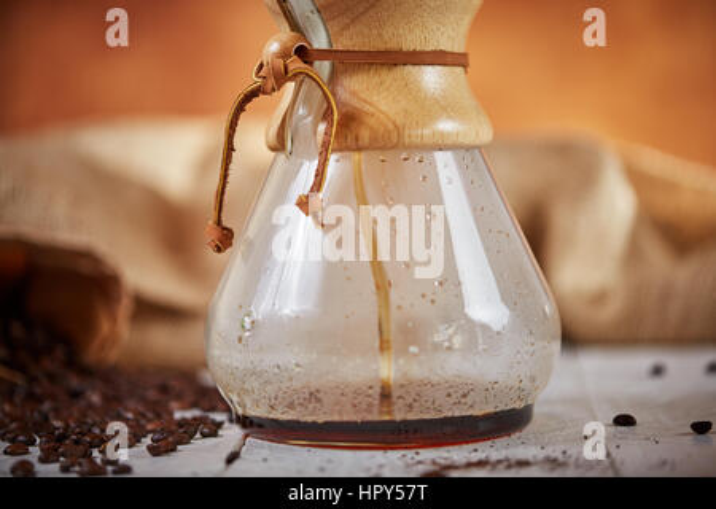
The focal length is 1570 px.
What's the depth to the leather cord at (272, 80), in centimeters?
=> The leather cord at (272, 80) sits about 58.5 cm away.
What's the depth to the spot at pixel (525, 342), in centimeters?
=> The spot at pixel (525, 342) sits about 59.2 cm away.
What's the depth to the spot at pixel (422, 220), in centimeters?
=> The spot at pixel (422, 220) sits about 57.8 cm away.
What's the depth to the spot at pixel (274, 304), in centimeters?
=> The spot at pixel (274, 304) sits about 58.1 cm away.
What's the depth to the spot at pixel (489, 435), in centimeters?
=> The spot at pixel (489, 435) sits about 59.4 cm away.
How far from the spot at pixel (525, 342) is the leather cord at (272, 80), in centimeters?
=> Approximately 13.7 cm.
